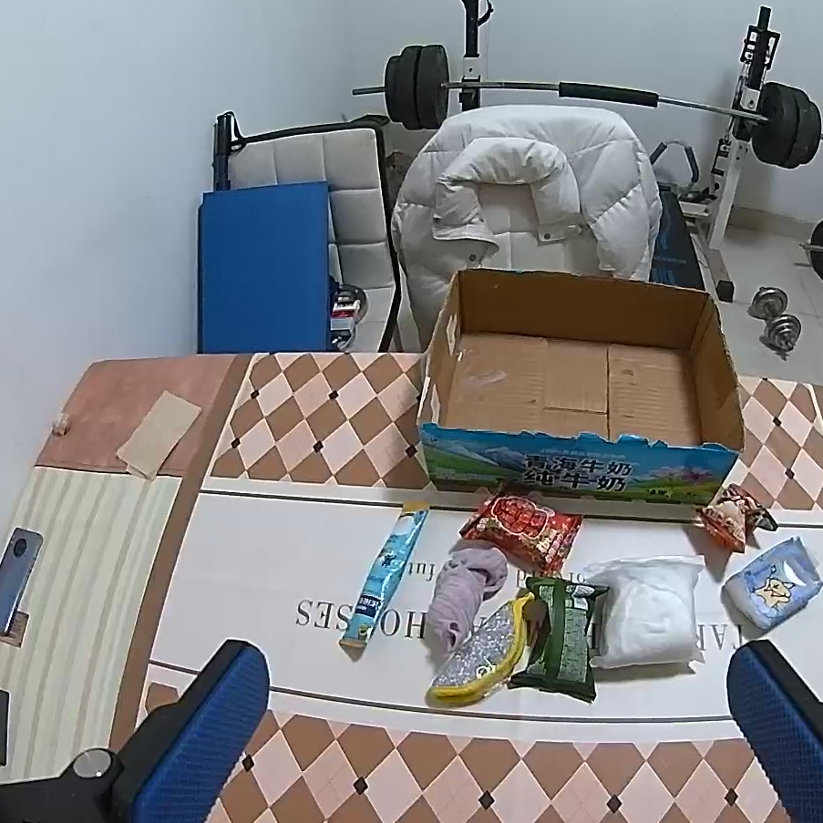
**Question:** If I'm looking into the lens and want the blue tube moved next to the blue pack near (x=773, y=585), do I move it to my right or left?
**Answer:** left

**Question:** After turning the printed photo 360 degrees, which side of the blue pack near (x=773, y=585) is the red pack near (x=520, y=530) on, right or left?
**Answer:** left

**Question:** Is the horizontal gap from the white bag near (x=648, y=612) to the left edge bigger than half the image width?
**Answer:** yes

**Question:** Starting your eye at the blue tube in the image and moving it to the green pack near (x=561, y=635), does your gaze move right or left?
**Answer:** right

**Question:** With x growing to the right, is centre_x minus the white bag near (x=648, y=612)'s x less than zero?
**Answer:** yes

